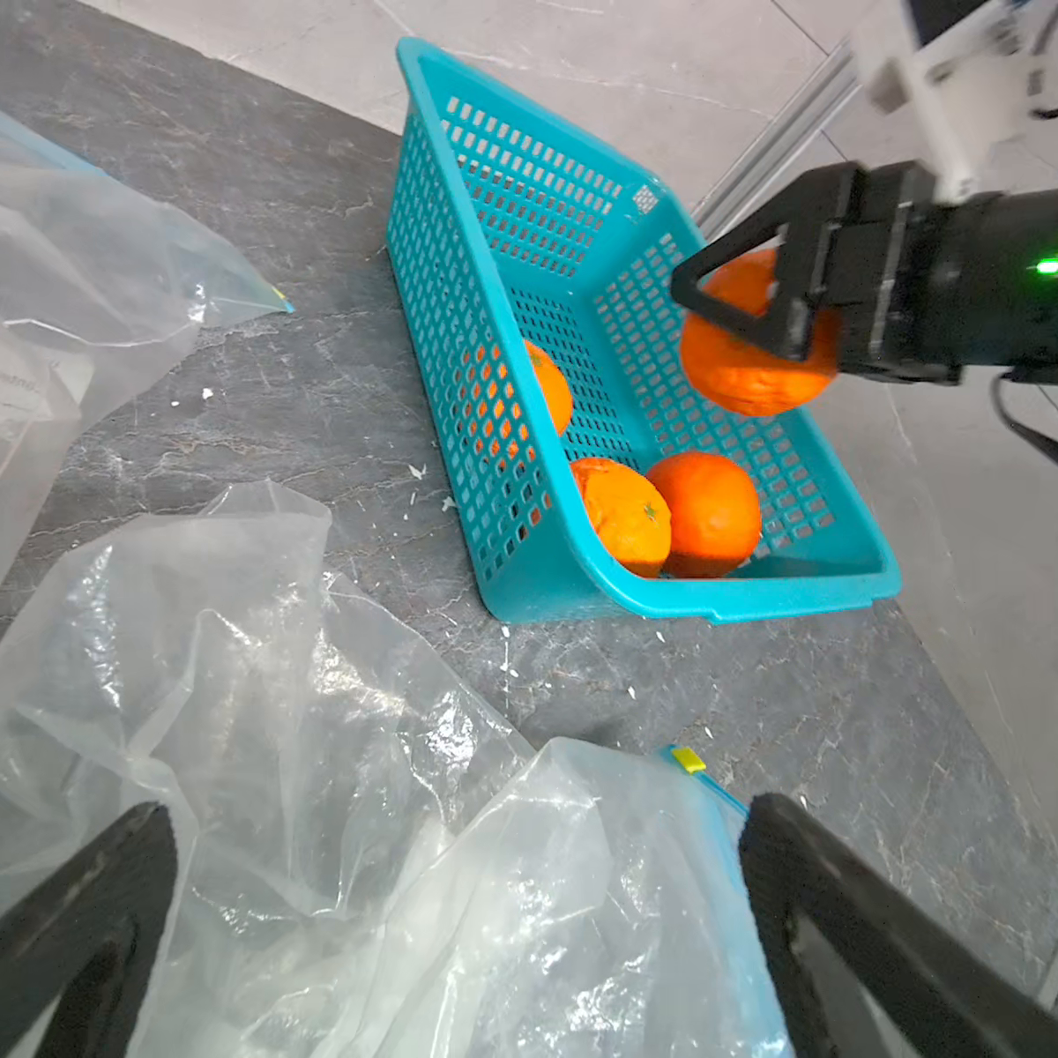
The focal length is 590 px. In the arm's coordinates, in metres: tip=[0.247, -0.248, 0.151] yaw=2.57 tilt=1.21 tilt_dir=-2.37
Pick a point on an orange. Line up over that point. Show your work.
Orange: at (705, 487)
Where the gripper would land: (239, 927)
Error right in the image ≈ 0.208 m
Error up in the image ≈ 0.207 m
Image right, in the arm's axes = (cos(yaw), sin(yaw)) = (cos(2.57), sin(2.57)) = (-0.841, 0.541)
Image up, in the arm's axes = (-sin(yaw), cos(yaw)) = (-0.541, -0.841)
Move = error right * image right + error up * image up = 0.208 * (-0.841, 0.541) + 0.207 * (-0.541, -0.841) = (-0.287, -0.062) m
New position = tip + move = (0.247, -0.248) + (-0.287, -0.062) = (-0.040, -0.310) m
Length of the move = sqrt((-0.287)^2 + (-0.062)^2) = 0.294 m
Already lined up (within 0.02 m)? 0.294 >= 0.02, so no
